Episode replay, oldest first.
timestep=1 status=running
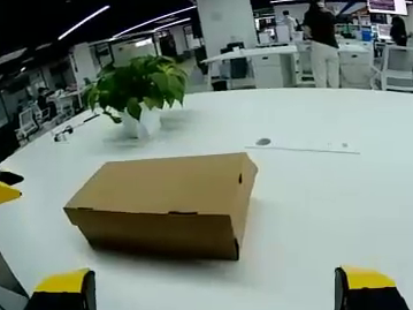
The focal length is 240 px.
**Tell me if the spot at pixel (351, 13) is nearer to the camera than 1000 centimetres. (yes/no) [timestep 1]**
yes

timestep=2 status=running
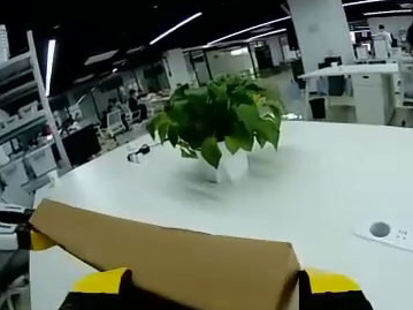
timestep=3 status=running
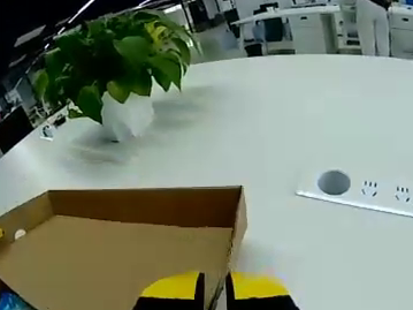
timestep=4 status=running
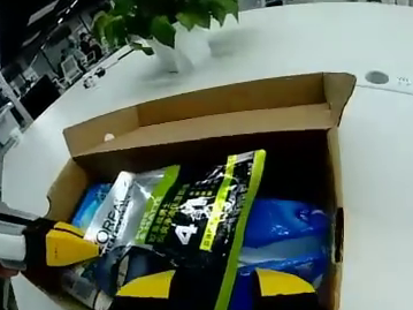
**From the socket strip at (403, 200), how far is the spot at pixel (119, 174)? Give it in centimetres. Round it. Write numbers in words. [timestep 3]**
forty-four centimetres

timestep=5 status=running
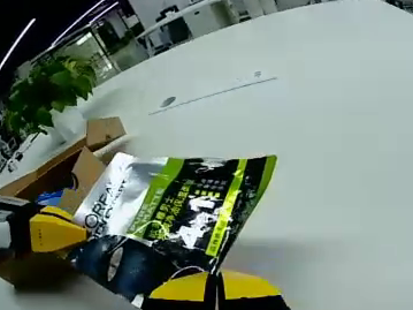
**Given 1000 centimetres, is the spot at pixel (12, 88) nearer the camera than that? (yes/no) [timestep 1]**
yes

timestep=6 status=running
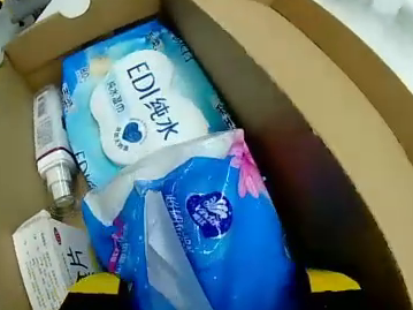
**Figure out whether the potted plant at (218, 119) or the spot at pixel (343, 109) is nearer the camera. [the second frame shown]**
the potted plant at (218, 119)

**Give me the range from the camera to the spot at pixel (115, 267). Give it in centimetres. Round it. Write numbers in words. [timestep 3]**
eighteen centimetres

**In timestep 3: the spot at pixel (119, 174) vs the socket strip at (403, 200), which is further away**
the spot at pixel (119, 174)

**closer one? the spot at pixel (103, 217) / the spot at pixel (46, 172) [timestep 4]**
the spot at pixel (103, 217)

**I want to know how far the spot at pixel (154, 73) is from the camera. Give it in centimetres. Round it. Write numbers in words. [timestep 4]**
sixty-nine centimetres

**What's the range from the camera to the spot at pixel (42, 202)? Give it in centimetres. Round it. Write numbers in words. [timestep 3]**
thirty centimetres

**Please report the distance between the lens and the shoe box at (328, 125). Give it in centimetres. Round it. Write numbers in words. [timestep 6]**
ten centimetres

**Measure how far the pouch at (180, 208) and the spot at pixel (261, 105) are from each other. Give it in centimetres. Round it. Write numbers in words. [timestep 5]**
twenty-six centimetres

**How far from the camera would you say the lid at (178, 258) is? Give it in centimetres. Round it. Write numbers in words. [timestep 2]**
twelve centimetres

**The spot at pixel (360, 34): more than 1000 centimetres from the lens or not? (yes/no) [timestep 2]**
no

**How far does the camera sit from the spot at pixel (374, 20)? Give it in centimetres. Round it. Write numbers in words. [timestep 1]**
four hundred forty-four centimetres

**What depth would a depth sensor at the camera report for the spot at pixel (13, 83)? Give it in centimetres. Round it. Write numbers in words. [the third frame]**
four hundred twenty-eight centimetres

